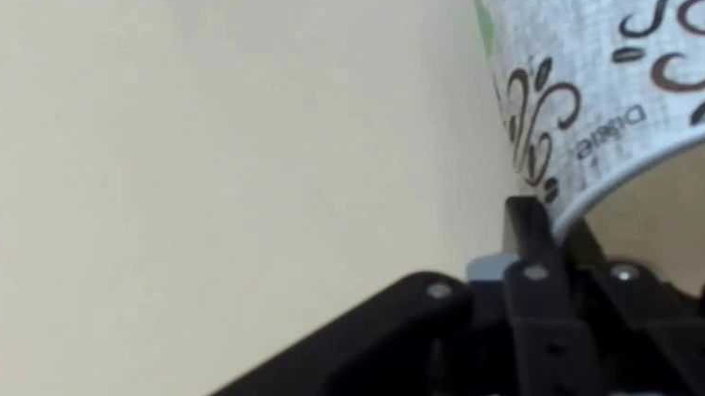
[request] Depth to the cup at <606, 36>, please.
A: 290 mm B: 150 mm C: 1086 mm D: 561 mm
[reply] B
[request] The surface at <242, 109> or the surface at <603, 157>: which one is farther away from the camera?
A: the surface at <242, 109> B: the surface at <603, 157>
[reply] A
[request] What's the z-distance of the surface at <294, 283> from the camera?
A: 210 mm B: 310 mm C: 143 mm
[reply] B
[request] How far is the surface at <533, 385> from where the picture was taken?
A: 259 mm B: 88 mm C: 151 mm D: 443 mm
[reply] B
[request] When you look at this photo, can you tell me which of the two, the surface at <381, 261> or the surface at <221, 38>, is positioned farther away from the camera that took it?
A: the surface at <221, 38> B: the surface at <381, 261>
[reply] B
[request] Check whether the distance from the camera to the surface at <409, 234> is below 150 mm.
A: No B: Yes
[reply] A
